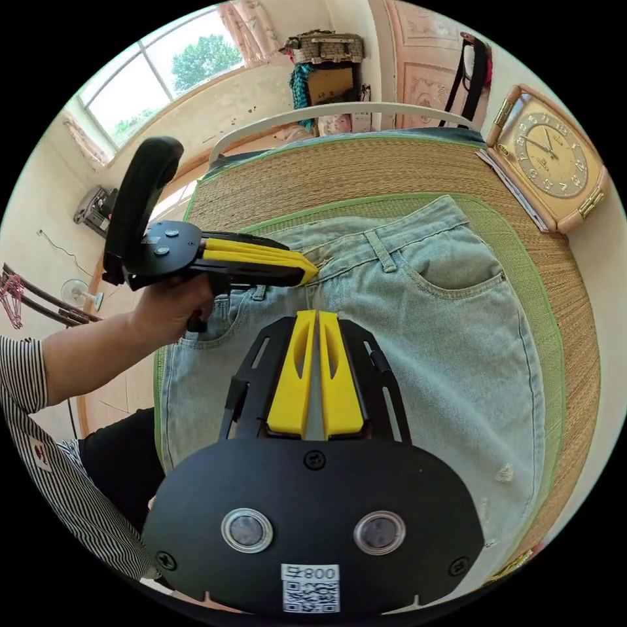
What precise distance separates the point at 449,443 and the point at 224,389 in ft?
0.860

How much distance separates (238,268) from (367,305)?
13.1 centimetres

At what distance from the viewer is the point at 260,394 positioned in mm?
67

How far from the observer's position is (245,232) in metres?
0.266

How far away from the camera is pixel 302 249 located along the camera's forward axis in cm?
22.9

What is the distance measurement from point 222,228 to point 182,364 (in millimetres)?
230

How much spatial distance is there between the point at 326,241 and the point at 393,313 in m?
0.123

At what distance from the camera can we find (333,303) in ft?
0.648

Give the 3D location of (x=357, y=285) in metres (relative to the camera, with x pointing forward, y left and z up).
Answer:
(0.197, -0.048, 0.031)

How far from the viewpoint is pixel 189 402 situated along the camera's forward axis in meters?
0.196

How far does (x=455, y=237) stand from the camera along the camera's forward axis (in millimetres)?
180

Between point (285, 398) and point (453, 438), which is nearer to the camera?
point (285, 398)

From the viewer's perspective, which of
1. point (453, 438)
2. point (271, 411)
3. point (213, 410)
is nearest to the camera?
point (271, 411)

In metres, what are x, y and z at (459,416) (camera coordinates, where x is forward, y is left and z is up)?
(0.134, -0.151, -0.105)

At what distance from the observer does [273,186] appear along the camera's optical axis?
296mm

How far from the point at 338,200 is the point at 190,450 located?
0.429 m

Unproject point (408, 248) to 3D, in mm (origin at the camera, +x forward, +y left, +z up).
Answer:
(195, -113, 78)

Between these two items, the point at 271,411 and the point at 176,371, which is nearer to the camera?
the point at 271,411

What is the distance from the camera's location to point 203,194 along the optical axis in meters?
0.334

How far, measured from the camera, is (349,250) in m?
0.213

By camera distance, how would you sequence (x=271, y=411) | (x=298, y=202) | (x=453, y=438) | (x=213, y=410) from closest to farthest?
(x=271, y=411), (x=453, y=438), (x=213, y=410), (x=298, y=202)

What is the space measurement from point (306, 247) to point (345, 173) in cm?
19.2

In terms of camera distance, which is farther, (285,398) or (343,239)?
(343,239)
